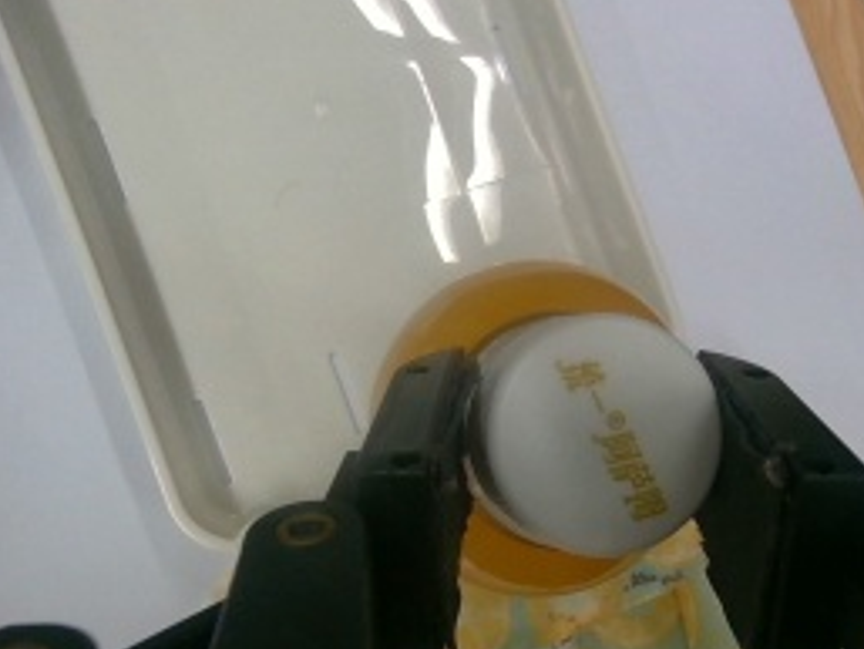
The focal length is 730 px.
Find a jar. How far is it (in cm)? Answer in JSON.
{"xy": [586, 438], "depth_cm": 8.8}
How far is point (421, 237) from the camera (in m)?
0.309
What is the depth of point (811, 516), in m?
0.074
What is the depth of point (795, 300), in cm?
36.0
